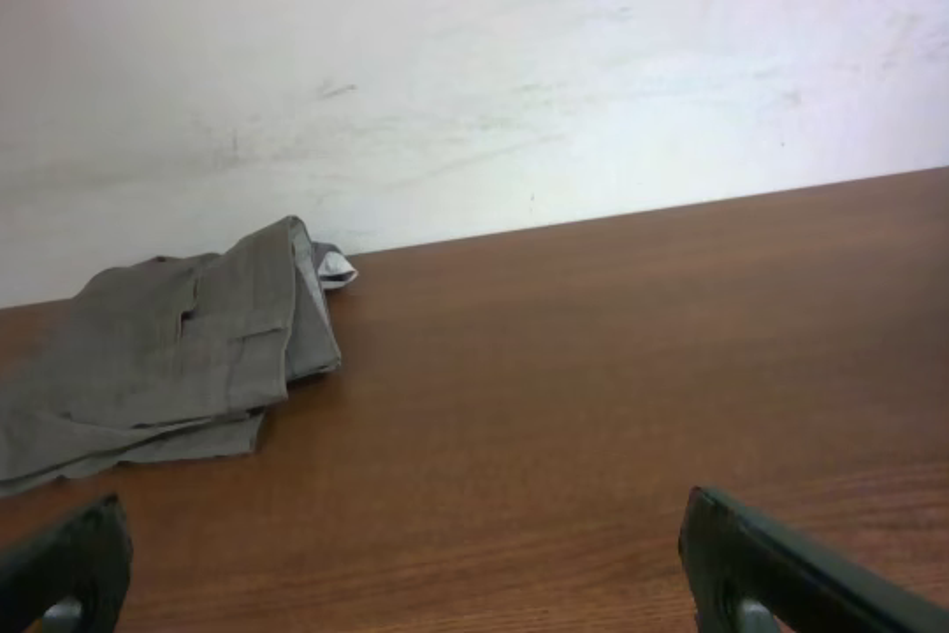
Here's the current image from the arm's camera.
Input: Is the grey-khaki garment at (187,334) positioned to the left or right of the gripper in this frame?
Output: left
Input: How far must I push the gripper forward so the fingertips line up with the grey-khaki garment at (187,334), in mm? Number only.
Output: 317
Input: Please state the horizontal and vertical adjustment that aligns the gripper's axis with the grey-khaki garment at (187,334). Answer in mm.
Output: left: 172; down: 133
